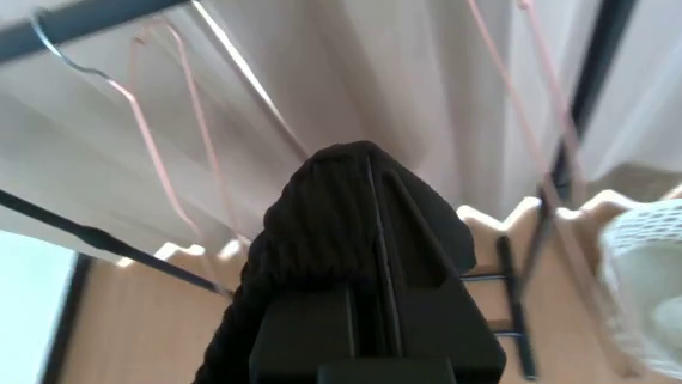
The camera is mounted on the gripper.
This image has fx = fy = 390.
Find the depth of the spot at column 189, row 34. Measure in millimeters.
564 mm
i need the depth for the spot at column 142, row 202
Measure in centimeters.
106.8 cm
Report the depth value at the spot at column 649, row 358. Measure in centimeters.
88.5 cm
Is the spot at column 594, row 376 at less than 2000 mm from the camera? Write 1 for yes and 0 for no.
1
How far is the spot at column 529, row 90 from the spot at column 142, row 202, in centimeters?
98.5 cm
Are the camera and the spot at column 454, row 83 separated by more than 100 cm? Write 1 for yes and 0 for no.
0
